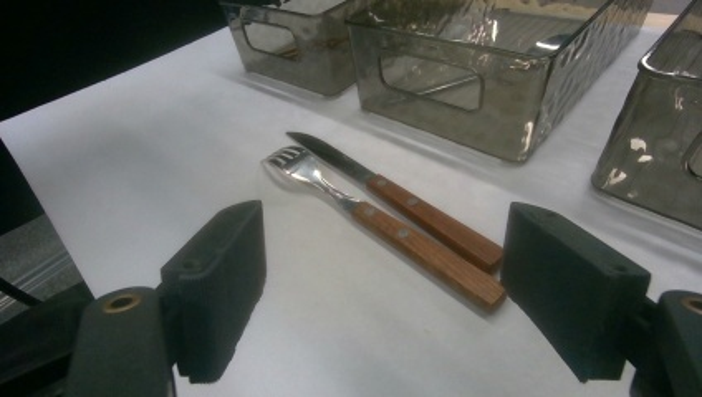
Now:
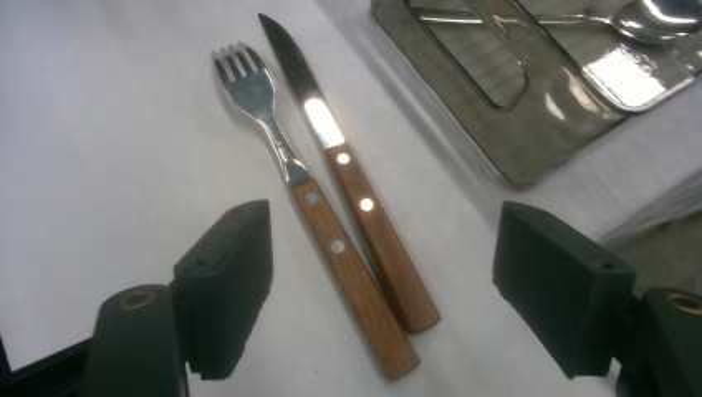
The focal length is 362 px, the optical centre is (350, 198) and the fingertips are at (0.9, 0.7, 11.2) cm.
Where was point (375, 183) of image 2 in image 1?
[411, 190]
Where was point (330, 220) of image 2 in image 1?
[389, 219]
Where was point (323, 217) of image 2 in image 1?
[383, 219]
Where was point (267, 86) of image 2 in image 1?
[310, 158]
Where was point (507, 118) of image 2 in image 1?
[485, 116]
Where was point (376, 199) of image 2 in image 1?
[417, 197]
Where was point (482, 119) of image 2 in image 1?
[471, 133]
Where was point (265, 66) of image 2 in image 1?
[304, 149]
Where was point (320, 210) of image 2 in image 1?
[379, 216]
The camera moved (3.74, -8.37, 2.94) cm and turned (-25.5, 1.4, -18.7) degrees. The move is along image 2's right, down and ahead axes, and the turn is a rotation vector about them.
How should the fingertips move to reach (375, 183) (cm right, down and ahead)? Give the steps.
In image 1: (411, 190)
Lens distortion: small
With the camera's turn undone = (411, 190) rotated by (25.5, -1.4, 18.7) degrees = (435, 41)
Shift in y = 41 − 183 = -142 px
Pixels from centre = 41 − 198 = -157 px
Depth = (focal length × move down − pixels from centre × move ahead) / shift = (362 × (-8.37) − (-157) × 2.94) / (-142) = (-3029.94 − (-461.58)) / (-142) = -2568.36 / (-142) = 18.1 cm
Right of the camera = (x − centre x) × depth / focal length = (375 − 350) × 18.1 / 362 = 1.3 cm
Down from the camera = (y − centre y) × depth / focal length = (183 − 198) × 18.1 / 362 = -0.8 cm
From the fingertips = (right, down, depth) − fingertips = (1.3, -0.8, 18.1) − (0.9, 0.7, 11.2) = (0.4, -1.5, 6.9) cm
Between the fingers? no
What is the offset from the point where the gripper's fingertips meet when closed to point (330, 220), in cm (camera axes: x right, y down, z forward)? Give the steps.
In image 1: (389, 219)
Lens distortion: small
With the camera's turn undone = (389, 219) rotated by (25.5, -1.4, 18.7) degrees = (401, 65)
Shift in y = 65 − 220 = -155 px
Pixels from centre = 65 − 198 = -133 px
Depth = (focal length × move down − pixels from centre × move ahead) / shift = (362 × (-8.37) − (-133) × 2.94) / (-155) = (-3029.94 − (-391.02)) / (-155) = -2638.92 / (-155) = 17.0 cm
Right of the camera = (x − centre x) × depth / focal length = (330 − 350) × 17.0 / 362 = -0.9 cm
Down from the camera = (y − centre y) × depth / focal length = (220 − 198) × 17.0 / 362 = 1.0 cm
From the fingertips = (right, down, depth) − fingertips = (-0.9, 1.0, 17.0) − (0.9, 0.7, 11.2) = (-1.8, 0.3, 5.8) cm
Between the fingers? no
